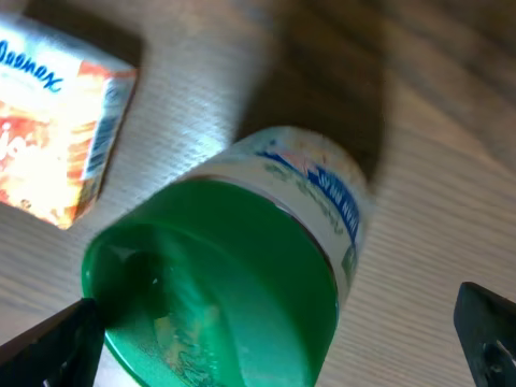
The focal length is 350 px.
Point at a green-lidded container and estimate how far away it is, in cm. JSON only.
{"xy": [219, 270], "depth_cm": 7.8}
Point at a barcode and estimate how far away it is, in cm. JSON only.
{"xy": [106, 124], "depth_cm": 14.0}
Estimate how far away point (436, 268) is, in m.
0.173
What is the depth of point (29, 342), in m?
0.070
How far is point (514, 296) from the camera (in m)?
0.176
